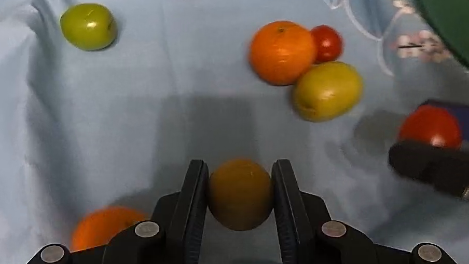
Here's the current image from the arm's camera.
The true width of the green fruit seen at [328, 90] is 1.8 in.
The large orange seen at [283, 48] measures 1.6 in across.
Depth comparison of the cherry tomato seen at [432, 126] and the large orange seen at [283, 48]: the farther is the large orange.
